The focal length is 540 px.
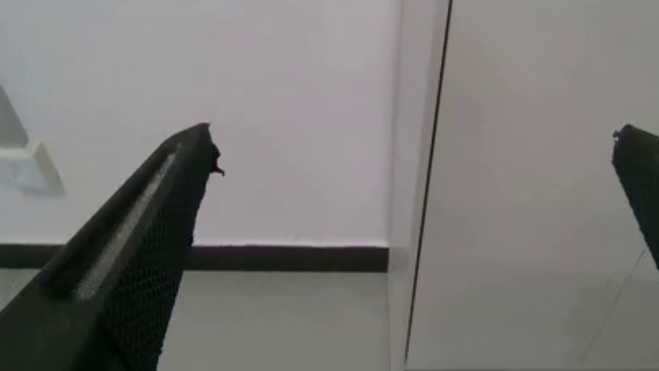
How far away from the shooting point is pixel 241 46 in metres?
0.653

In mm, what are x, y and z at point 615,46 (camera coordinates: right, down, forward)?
(203, -99, 356)

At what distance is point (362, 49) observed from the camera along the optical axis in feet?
2.126

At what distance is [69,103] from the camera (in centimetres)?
72.1

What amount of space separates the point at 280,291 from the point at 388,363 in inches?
8.61

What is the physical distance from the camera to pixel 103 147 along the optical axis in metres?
0.770

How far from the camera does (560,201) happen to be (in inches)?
18.39

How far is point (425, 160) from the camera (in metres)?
0.429

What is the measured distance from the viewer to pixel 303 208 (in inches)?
33.46

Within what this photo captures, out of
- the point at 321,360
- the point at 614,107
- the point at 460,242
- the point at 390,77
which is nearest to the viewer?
the point at 614,107

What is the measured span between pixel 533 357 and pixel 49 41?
2.407 ft

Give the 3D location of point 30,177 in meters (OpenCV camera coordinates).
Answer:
(-0.427, -0.012, 0.785)

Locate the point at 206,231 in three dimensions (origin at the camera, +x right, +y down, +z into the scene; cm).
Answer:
(-20.1, 7.5, 89.0)

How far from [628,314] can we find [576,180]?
0.266m

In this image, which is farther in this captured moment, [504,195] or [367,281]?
[367,281]

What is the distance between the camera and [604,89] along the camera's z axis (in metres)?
0.381

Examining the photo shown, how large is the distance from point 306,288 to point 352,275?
0.083 meters

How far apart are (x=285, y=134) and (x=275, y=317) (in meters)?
0.328

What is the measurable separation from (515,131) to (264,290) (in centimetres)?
61.8

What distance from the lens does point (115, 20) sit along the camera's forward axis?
63.6cm

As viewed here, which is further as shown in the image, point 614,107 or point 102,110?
point 102,110

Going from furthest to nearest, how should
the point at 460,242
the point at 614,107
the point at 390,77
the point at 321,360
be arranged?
the point at 321,360
the point at 390,77
the point at 460,242
the point at 614,107
